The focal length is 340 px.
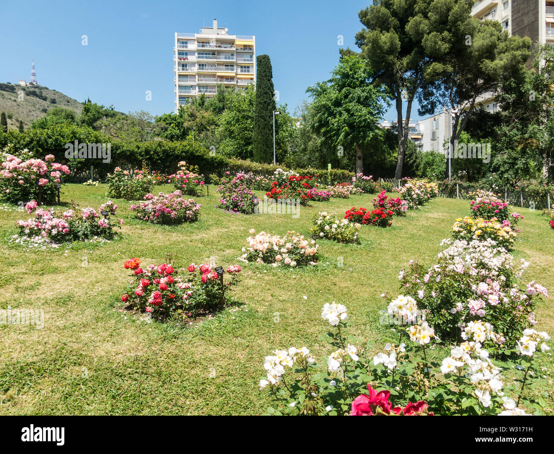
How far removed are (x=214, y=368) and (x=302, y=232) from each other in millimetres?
6805

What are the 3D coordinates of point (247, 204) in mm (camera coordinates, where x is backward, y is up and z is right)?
(-12328, 808, -1044)

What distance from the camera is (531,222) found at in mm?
13922

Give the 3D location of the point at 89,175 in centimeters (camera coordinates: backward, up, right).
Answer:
(-1502, 225, -816)

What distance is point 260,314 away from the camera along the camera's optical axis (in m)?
4.91

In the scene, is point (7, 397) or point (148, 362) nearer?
point (7, 397)

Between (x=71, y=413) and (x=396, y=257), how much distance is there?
279 inches

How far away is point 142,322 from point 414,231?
956cm

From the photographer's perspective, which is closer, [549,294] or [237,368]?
[237,368]

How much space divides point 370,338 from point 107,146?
47.6 ft

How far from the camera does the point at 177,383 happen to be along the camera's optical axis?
330 cm

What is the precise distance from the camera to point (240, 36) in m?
72.4

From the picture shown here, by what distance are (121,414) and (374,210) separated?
10471 mm

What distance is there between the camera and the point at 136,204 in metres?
11.0

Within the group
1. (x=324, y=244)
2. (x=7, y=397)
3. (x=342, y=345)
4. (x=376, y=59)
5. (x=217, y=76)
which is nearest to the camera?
(x=342, y=345)

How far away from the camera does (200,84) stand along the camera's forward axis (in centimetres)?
7088

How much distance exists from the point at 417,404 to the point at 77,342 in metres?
3.68

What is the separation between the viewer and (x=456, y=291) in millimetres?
4016

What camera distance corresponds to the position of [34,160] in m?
8.78

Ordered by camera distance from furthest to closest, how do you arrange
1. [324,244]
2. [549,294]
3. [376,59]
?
[376,59]
[324,244]
[549,294]

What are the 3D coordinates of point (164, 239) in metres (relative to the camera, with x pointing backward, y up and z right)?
(-8.40, -0.30, -2.75)

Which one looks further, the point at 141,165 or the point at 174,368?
the point at 141,165

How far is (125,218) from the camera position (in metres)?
9.62
